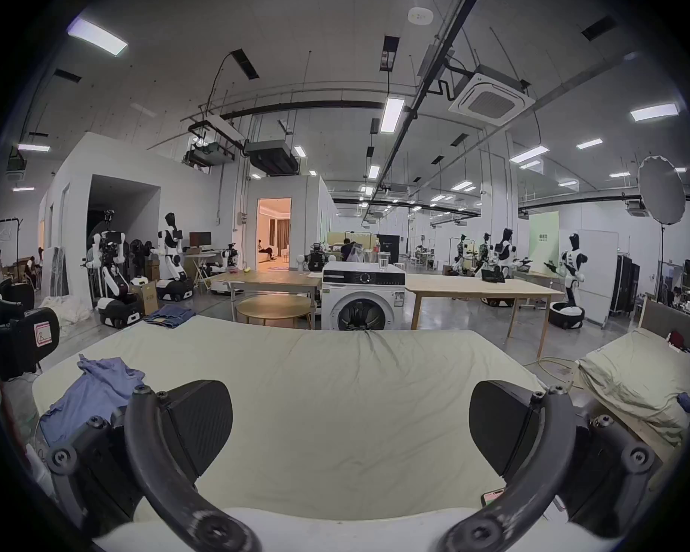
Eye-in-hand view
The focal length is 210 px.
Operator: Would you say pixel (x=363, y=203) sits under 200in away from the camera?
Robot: No
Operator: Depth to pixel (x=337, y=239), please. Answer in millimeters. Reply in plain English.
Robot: Pixel (x=337, y=239) is at a depth of 7613mm.
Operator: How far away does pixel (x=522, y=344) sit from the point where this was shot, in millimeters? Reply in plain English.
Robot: The range from the camera to pixel (x=522, y=344) is 1906mm.
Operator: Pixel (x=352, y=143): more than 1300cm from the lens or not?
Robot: No
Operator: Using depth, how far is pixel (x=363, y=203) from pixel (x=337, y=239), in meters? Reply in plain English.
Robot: The distance from pixel (x=363, y=203) to pixel (x=337, y=239) is 1.638m.
